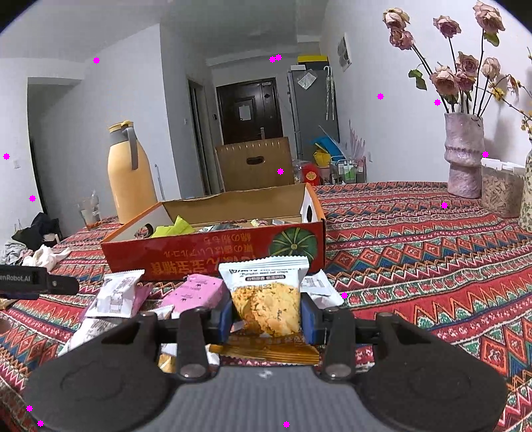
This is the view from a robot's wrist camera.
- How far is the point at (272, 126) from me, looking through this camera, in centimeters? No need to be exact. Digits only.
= 448
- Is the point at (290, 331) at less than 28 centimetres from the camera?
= Yes.
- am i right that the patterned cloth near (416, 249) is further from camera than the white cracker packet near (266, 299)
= Yes.
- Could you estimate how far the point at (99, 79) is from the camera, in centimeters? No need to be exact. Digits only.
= 221
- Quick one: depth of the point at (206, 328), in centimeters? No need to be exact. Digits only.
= 9
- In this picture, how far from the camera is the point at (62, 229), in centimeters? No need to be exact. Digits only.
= 315
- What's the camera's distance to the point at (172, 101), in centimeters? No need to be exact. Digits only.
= 257
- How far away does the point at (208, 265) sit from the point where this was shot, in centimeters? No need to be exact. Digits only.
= 31
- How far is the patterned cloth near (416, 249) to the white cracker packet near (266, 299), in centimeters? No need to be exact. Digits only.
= 29
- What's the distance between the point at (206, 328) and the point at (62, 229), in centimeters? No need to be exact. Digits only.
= 461
